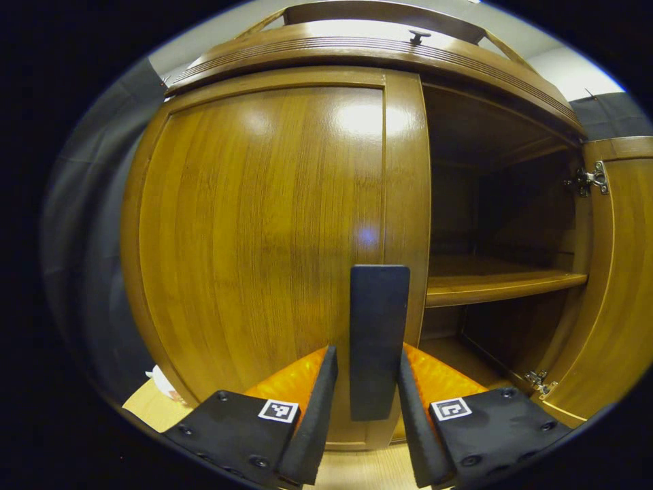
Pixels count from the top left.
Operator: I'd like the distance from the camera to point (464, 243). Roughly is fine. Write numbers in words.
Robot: Four hundred sixty-three millimetres
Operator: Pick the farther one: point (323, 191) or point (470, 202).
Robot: Point (470, 202)
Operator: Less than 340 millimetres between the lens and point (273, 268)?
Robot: Yes
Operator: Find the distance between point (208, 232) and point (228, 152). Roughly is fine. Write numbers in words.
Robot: Sixty-nine millimetres
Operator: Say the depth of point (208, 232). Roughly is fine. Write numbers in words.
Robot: One hundred forty-seven millimetres
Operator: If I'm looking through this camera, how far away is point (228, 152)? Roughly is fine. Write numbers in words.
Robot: One hundred thirty-eight millimetres
